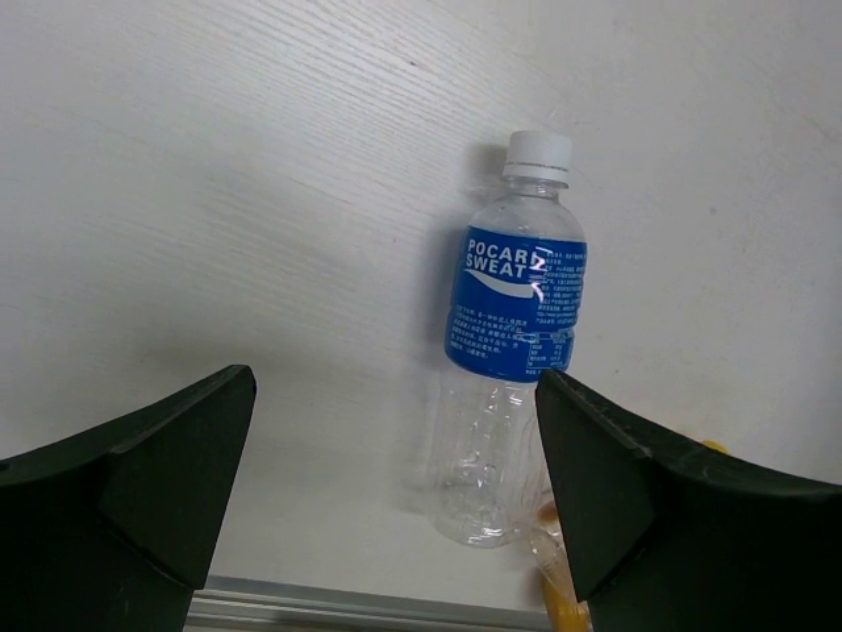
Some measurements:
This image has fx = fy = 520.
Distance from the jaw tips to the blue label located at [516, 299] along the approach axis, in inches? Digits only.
2.9

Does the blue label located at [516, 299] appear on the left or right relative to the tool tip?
right

